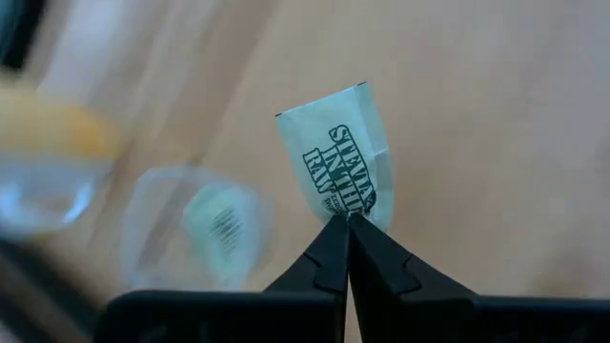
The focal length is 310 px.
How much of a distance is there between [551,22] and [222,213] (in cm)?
25.5

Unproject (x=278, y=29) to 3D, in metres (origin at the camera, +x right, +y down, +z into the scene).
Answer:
(-0.022, -0.112, 0.236)

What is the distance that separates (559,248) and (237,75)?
9.67 inches

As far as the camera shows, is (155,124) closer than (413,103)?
No

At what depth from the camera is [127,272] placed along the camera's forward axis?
10.23 inches

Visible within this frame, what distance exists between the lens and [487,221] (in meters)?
0.192

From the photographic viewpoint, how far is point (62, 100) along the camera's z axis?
28.9cm

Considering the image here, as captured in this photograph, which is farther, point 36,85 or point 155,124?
point 36,85

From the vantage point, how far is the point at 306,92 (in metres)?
0.227

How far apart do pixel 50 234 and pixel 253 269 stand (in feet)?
0.681

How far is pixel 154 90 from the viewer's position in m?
0.263

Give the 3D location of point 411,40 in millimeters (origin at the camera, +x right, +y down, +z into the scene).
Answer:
(71, -91, 210)

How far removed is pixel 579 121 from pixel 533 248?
0.080m

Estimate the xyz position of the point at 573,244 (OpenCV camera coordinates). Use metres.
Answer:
(0.156, 0.041, 0.179)

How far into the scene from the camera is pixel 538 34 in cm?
19.0

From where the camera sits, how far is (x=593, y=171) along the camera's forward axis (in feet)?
0.586

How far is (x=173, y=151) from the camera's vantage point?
0.254 meters

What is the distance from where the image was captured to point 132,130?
0.873ft

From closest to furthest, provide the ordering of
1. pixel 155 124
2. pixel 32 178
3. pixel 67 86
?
pixel 32 178
pixel 155 124
pixel 67 86

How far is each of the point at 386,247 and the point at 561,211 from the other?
0.167 metres

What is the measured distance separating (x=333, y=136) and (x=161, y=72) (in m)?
0.218

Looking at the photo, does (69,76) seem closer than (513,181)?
No

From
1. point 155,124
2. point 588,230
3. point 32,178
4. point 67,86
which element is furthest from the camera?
point 67,86
